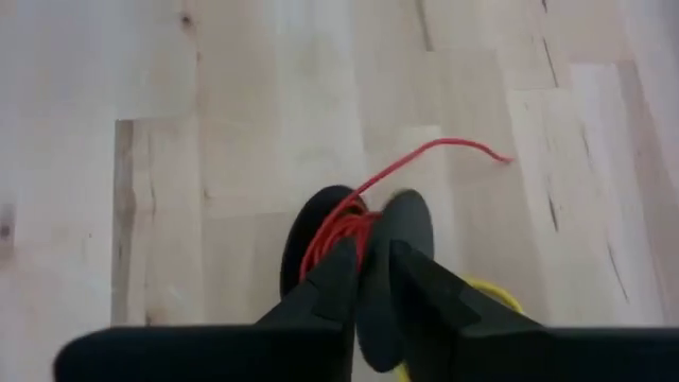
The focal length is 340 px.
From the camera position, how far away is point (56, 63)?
0.185m

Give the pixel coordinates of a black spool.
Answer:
[302, 236]

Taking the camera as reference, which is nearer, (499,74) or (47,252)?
(47,252)

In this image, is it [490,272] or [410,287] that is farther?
[490,272]

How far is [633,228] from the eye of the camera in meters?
0.189

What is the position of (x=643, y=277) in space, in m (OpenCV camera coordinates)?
(0.164, 0.046, 0.184)

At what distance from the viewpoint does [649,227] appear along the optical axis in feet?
0.621

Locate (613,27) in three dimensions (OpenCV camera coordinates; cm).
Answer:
(17.1, -10.4, 21.3)

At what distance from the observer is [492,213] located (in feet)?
0.606

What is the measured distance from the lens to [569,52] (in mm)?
207

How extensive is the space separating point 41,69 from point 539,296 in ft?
0.957

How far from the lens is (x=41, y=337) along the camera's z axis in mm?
159

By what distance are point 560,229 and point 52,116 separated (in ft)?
0.914

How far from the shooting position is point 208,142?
18.2cm

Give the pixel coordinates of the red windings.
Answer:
[355, 227]

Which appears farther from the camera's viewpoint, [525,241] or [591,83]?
[591,83]

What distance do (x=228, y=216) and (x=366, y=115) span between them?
0.092 metres

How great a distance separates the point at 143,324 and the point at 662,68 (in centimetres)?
32.7

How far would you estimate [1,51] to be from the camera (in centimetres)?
18.4
